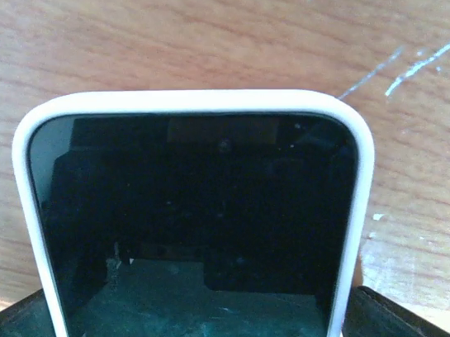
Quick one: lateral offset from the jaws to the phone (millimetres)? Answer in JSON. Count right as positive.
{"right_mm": -2}
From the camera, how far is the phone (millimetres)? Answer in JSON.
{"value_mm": 73}
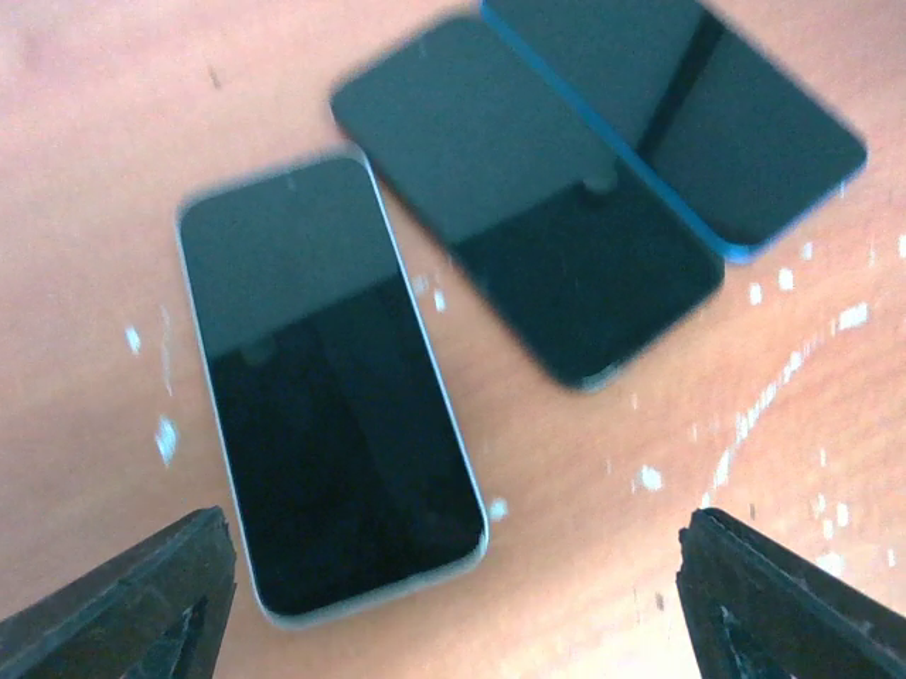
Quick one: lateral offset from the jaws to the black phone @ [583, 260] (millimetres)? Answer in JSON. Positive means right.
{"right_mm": 43}
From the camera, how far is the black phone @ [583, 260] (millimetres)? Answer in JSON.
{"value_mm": 186}
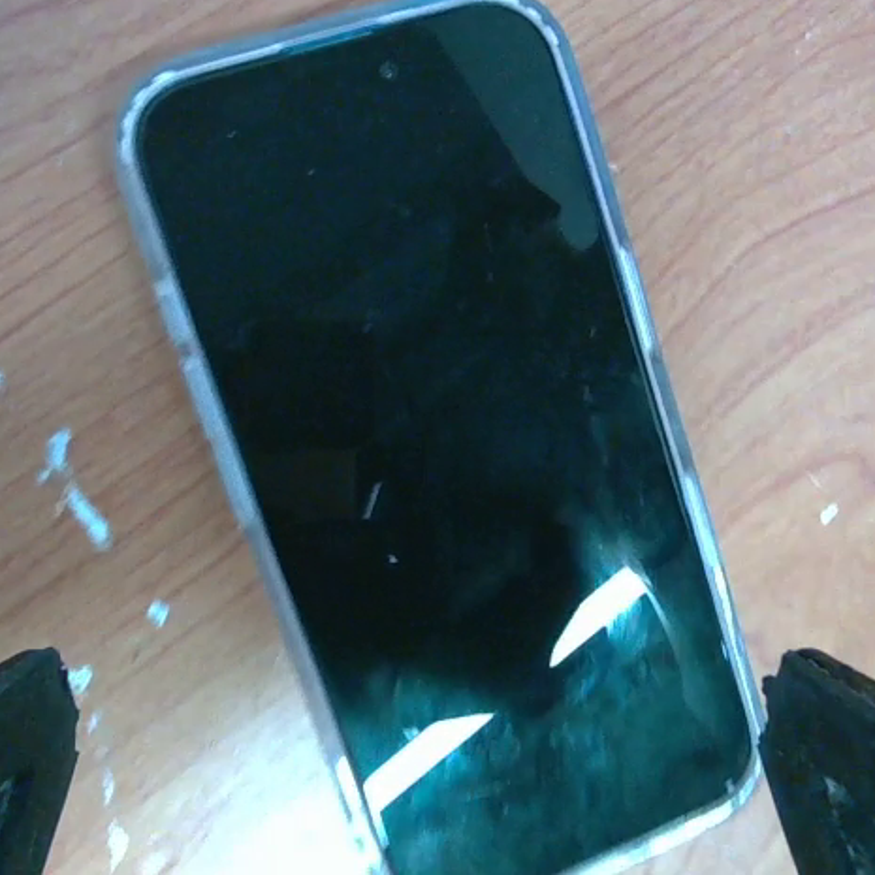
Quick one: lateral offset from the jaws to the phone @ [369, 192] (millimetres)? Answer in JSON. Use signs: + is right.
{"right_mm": -8}
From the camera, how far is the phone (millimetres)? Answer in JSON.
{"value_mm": 119}
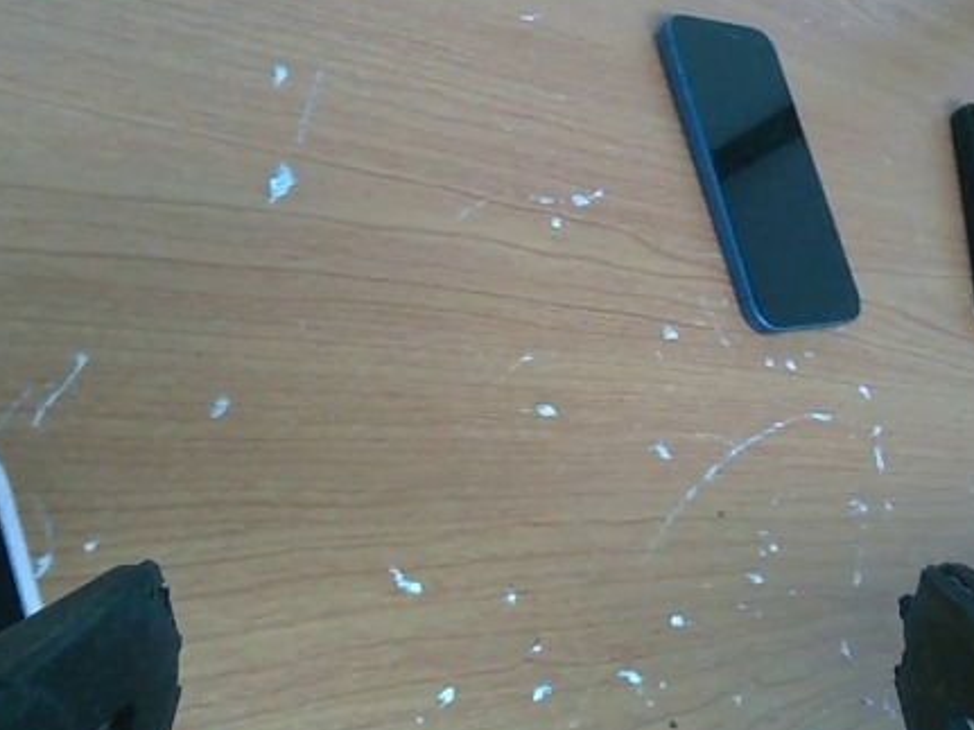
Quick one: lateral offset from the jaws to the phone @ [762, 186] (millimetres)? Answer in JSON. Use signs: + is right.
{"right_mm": 97}
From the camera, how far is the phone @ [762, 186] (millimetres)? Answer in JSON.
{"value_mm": 380}
